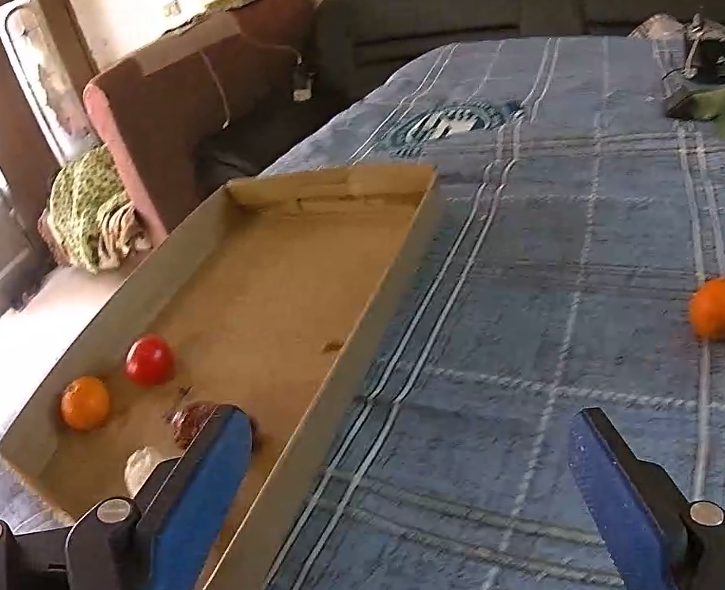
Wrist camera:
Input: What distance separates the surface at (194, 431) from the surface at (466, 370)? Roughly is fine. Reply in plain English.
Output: roughly 14 cm
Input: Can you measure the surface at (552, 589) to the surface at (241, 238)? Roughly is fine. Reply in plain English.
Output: Somewhere around 35 cm.
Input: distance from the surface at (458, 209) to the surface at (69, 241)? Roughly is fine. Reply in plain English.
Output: I'd say 232 cm.
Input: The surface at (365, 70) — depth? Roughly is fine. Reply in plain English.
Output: 154 cm or so.
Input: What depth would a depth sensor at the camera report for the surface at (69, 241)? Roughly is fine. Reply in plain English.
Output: I'd estimate 208 cm.
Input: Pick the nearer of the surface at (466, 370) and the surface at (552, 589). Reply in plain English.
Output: The surface at (552, 589), by the look of it.
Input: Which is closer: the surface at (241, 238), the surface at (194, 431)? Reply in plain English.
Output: The surface at (194, 431), I think.
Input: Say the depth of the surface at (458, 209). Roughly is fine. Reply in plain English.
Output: I'd estimate 34 cm.
